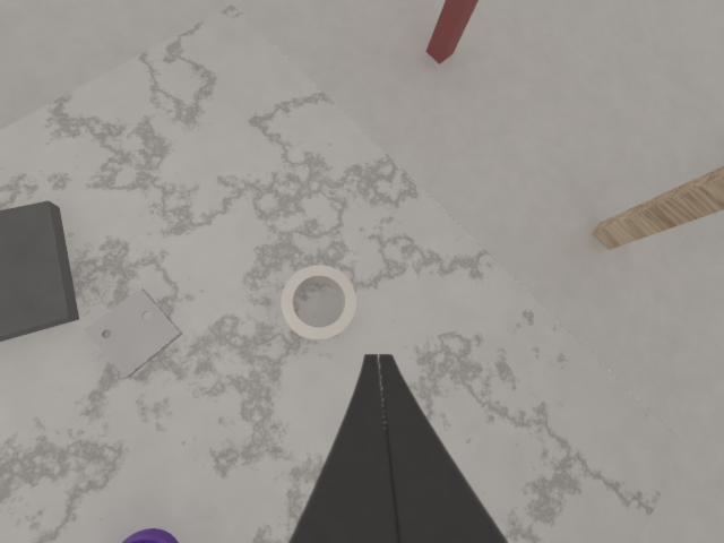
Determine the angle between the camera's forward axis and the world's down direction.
about 17 deg

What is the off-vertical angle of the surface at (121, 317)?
about 90 deg

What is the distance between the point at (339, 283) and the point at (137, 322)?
about 29.2 cm

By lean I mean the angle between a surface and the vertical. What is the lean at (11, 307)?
about 90 deg

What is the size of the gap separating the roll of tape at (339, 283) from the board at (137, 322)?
about 14.7 cm

